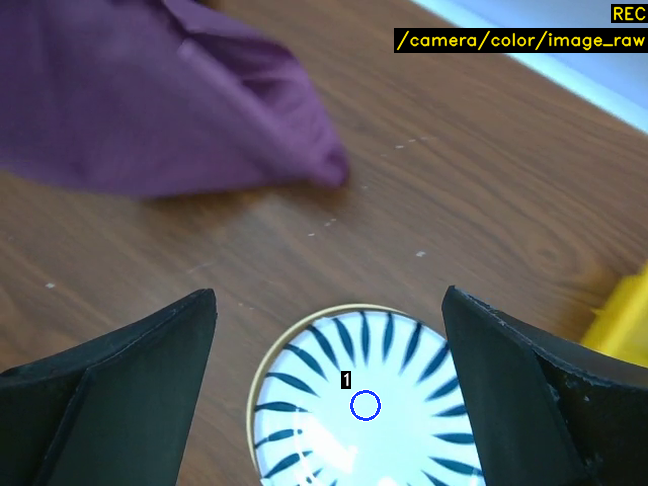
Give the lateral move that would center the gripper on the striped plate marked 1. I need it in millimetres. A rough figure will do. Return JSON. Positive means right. {"right_mm": 30}
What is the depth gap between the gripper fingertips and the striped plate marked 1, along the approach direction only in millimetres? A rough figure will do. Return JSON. {"estimate_mm": 35}
